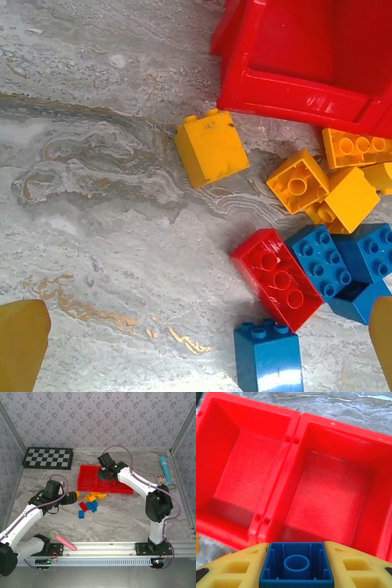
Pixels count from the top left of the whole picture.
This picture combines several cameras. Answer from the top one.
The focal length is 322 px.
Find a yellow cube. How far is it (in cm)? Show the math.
Location: (211, 146)
Edges: (199, 118), (222, 178)
Size in pixels = sqrt((222 - 199)**2 + (178 - 118)**2) = 64 px
Actual size ~ 3.9 cm
Distance from the camera = focal length * actual size / size in pixels = 322 * 3.9 / 64 = 19.6 cm
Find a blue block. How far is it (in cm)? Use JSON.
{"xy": [269, 356], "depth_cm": 19.4}
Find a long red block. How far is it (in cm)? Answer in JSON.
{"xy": [277, 278], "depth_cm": 21.8}
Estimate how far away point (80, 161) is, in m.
0.204
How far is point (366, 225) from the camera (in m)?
0.238
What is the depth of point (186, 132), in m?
0.196
